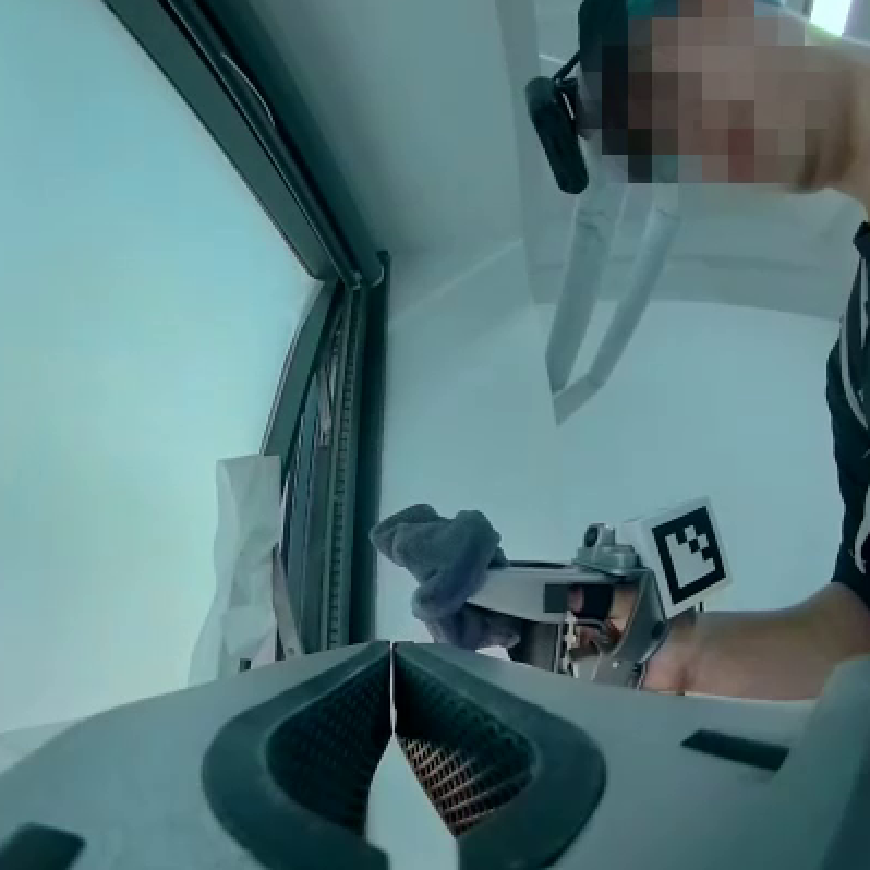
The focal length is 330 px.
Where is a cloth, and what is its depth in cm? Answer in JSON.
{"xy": [437, 563], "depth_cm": 20.2}
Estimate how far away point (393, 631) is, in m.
0.432
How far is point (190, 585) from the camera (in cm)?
37.2
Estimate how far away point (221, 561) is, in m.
0.402
